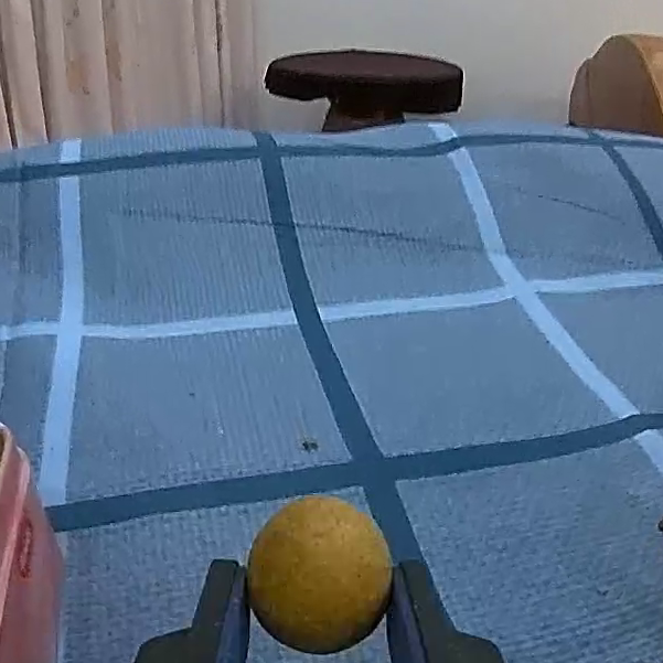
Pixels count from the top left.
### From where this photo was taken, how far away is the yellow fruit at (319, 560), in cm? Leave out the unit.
10.8

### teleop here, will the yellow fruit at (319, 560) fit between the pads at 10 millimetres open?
no

